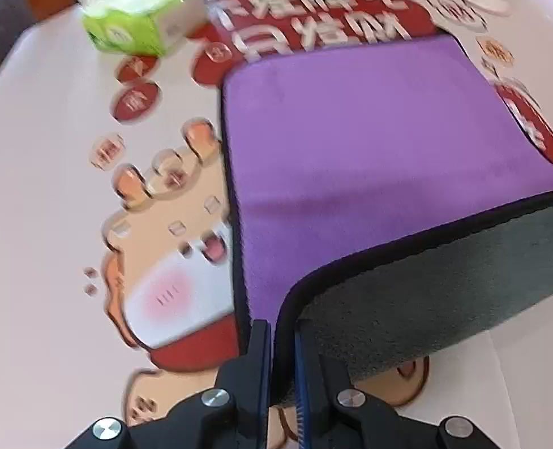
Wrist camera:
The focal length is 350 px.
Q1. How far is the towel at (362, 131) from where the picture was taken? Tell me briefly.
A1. The camera is separated from the towel at (362, 131) by 28.1 cm.

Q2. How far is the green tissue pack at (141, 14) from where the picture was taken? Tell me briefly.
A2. The camera is separated from the green tissue pack at (141, 14) by 31.3 cm.

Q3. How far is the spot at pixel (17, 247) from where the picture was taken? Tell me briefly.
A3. The camera is separated from the spot at pixel (17, 247) by 26.4 cm.

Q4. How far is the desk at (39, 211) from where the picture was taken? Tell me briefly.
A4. The camera is separated from the desk at (39, 211) by 28.0 cm.

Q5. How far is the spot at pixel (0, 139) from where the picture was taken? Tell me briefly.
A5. The camera is separated from the spot at pixel (0, 139) by 34.2 cm.

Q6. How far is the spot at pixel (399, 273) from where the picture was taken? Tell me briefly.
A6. The camera is separated from the spot at pixel (399, 273) by 12.3 cm.

